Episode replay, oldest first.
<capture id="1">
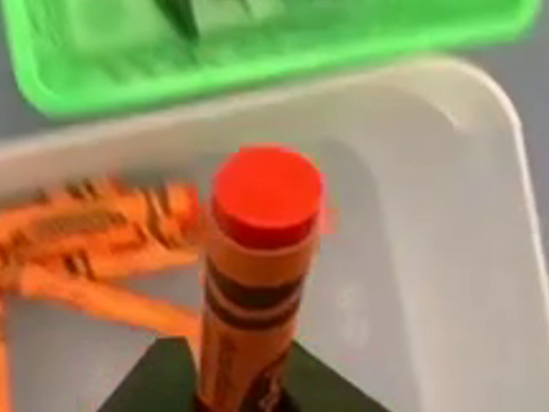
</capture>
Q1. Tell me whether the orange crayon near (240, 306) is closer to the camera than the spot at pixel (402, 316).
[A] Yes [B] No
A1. A

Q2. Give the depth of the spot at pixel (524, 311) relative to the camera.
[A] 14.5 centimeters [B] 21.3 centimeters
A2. B

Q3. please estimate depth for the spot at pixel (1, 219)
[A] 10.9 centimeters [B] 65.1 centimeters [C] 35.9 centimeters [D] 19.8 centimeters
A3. D

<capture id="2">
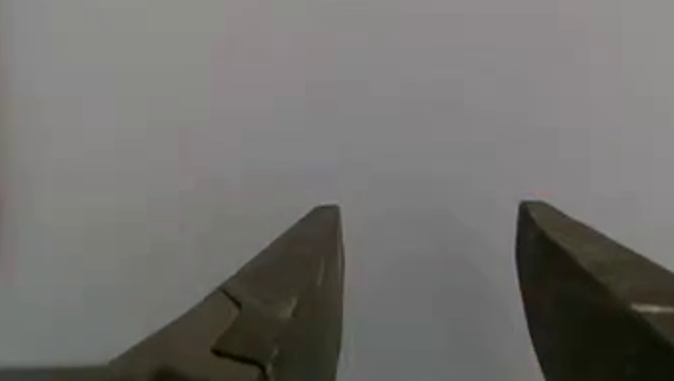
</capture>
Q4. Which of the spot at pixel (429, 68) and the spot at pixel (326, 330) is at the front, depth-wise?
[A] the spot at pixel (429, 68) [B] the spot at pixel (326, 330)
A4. B

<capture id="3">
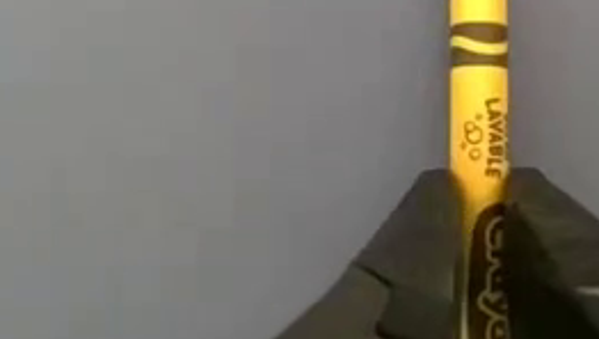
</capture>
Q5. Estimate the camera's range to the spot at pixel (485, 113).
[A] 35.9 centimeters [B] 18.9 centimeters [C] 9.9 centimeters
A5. C

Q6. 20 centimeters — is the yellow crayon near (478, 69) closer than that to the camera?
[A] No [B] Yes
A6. B

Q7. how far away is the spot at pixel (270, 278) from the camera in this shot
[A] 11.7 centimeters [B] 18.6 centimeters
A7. A

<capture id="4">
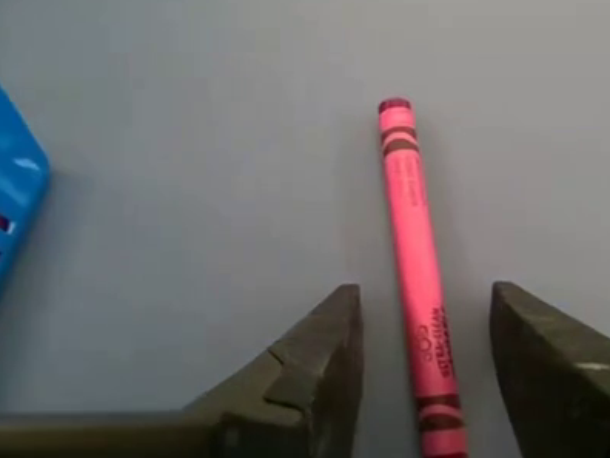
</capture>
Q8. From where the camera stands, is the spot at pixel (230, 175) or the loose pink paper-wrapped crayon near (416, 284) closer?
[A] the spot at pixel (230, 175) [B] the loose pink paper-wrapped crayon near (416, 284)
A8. B

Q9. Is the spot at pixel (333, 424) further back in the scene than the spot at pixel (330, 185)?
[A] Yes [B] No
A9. B

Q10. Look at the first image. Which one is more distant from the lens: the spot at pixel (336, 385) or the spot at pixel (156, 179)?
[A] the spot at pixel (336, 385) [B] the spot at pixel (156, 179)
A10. B

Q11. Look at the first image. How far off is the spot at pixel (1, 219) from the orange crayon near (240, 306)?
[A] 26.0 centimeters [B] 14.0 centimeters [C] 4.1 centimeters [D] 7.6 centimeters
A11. B

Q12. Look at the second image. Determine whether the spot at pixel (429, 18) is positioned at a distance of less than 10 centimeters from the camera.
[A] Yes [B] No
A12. B

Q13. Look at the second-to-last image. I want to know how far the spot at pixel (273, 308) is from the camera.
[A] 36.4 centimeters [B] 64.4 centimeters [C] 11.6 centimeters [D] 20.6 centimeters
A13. C

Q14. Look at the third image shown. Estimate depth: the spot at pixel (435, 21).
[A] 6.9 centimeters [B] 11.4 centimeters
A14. B

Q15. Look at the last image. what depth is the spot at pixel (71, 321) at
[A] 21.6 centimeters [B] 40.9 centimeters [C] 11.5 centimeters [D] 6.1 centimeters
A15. C

